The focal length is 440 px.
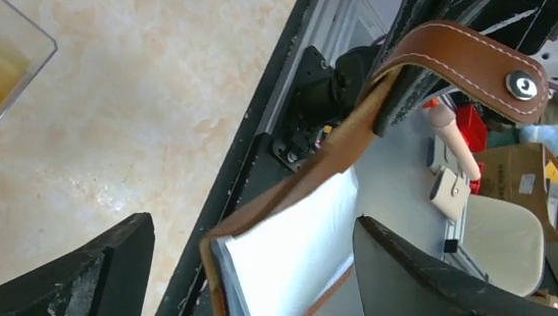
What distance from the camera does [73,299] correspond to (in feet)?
0.268

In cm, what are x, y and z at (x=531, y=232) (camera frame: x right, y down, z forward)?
(79.4, 23.7, 142.6)

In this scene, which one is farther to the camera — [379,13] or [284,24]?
[379,13]

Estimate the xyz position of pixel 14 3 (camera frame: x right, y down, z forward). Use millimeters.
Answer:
(-225, -132, 363)

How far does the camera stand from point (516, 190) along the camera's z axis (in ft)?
10.326

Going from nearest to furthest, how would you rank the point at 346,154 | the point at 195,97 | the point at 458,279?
the point at 458,279 → the point at 346,154 → the point at 195,97

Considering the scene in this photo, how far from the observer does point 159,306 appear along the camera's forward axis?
1.376 feet

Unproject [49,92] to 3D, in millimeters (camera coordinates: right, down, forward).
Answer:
(-200, -57, 372)

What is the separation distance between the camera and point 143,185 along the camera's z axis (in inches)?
16.79

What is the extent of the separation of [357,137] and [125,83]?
1.085 ft

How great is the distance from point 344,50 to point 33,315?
716 millimetres

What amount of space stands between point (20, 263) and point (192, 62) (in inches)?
10.83

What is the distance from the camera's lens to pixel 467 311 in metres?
0.074

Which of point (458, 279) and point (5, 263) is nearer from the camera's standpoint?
point (458, 279)

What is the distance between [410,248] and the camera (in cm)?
11.3

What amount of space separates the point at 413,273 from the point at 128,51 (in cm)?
41.0

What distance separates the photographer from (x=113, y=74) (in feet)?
1.383

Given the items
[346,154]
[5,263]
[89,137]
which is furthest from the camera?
[89,137]

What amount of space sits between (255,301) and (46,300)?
0.272 feet

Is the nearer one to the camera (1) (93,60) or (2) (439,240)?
(1) (93,60)

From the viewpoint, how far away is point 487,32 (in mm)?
172

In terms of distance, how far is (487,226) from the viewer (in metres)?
1.448

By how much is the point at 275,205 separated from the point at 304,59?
0.521 m
